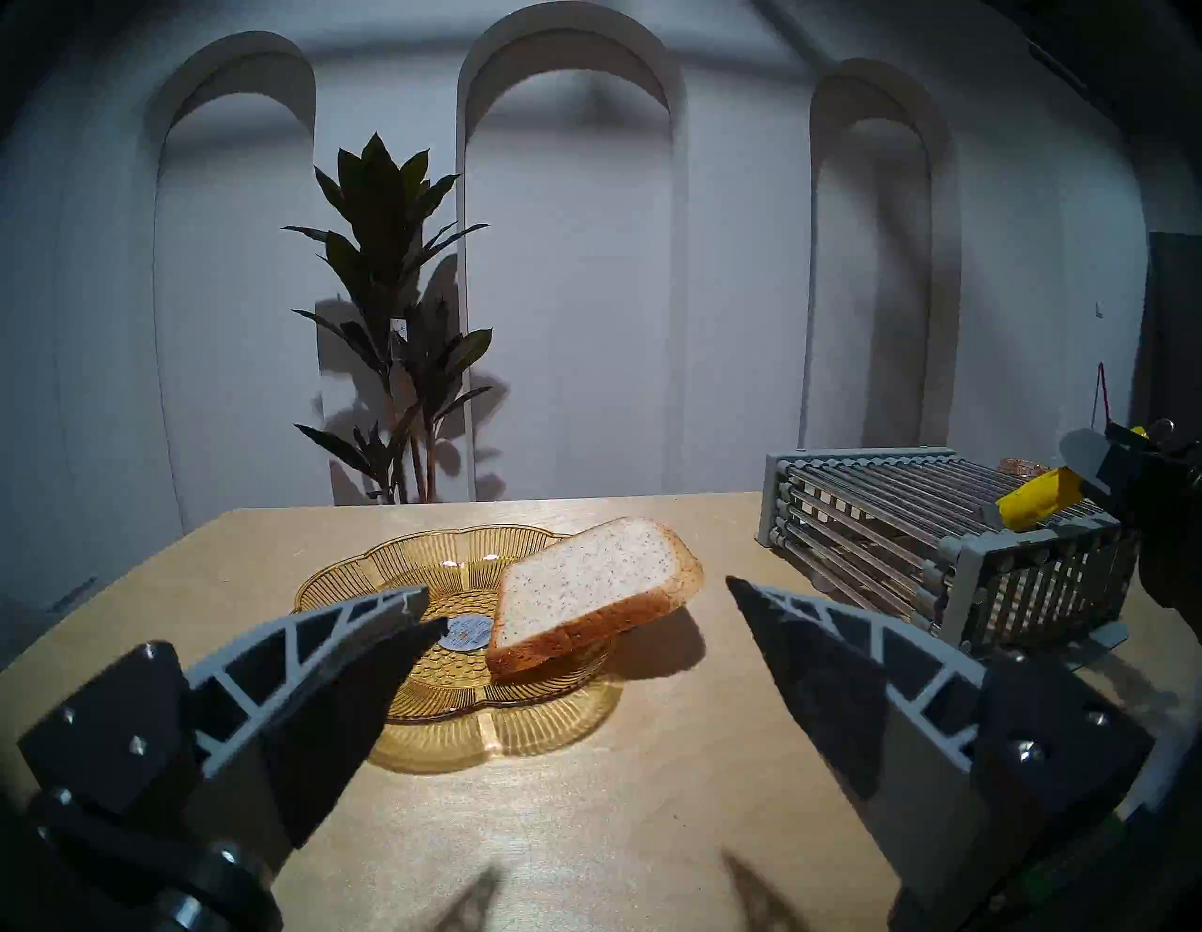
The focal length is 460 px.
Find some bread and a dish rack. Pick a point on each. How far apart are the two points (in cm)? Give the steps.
Bread: at (607, 580), depth ~ 27.8 cm
Dish rack: at (849, 519), depth ~ 31.2 cm
Gap across the image ~ 17.6 cm
Depth gap = 31.2 - 27.8 = 3.4 cm
Straight-line distance = sqrt(gap across the image**2 + depth gap**2) = sqrt(17.6**2 + 3.4**2) = 17.9 cm
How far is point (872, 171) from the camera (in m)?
1.76
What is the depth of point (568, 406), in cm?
181.9
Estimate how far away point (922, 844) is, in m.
0.05
